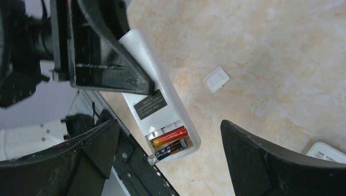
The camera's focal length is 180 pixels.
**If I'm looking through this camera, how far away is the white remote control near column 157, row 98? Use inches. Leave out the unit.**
6.6

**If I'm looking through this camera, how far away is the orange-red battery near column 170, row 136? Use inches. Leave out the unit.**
6.7

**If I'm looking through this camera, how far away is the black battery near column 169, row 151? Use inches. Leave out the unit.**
6.8

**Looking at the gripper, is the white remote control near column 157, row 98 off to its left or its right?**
left

